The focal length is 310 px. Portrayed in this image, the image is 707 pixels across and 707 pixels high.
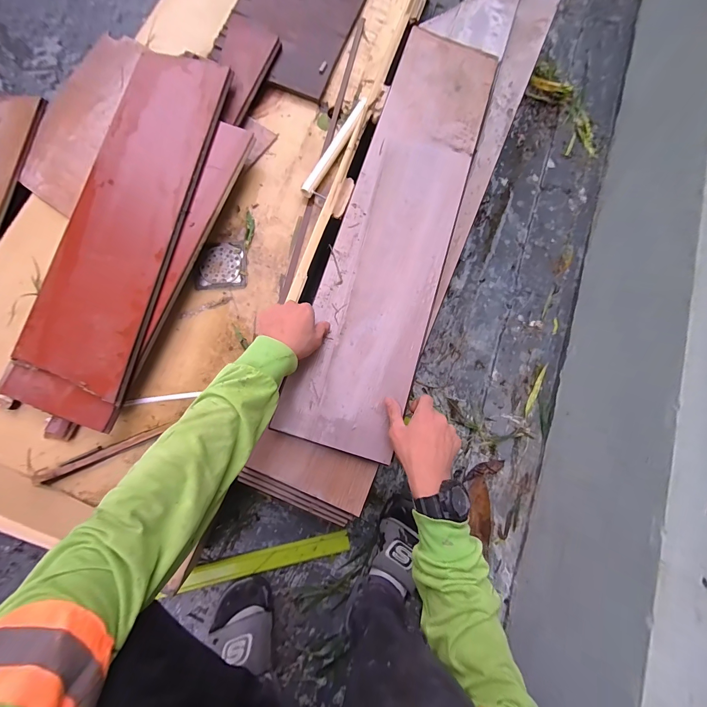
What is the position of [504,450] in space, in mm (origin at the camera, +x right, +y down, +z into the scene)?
(307, 198, 634)

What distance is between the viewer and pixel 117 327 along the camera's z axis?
1.793 feet

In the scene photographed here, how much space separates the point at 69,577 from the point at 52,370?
1.404ft

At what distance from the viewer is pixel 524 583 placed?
1.826 ft

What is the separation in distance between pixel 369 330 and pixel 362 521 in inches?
14.58

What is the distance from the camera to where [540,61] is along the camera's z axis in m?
0.844

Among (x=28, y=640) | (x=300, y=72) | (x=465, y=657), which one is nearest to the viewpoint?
(x=28, y=640)

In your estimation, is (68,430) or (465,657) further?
(68,430)

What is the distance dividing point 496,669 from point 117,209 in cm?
85.7

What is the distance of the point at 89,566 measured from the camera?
0.243 meters

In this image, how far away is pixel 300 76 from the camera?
2.278ft

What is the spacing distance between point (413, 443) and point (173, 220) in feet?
1.912

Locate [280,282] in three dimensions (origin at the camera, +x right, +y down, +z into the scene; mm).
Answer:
(-151, -148, 646)

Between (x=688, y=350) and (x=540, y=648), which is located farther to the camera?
(x=540, y=648)

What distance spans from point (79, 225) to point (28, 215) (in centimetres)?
12.8

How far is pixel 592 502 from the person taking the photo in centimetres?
49.2

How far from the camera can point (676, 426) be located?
1.328 feet

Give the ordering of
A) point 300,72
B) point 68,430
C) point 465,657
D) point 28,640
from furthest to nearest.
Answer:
point 300,72 > point 68,430 > point 465,657 > point 28,640

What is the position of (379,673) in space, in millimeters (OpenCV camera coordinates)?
(24, 296, 287)

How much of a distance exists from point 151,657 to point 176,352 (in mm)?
455

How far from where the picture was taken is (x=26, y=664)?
0.187m

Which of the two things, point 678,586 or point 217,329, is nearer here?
point 678,586

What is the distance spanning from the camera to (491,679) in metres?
0.296
